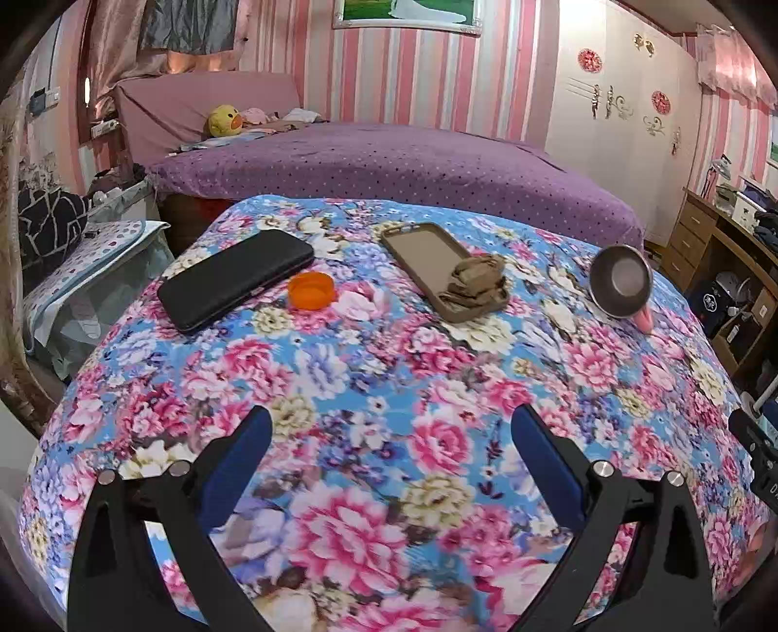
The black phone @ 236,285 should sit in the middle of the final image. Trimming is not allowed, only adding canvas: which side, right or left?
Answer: Left
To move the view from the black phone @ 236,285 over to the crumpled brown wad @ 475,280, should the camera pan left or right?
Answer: Right
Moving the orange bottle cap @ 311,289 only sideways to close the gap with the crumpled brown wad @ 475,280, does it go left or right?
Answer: Right
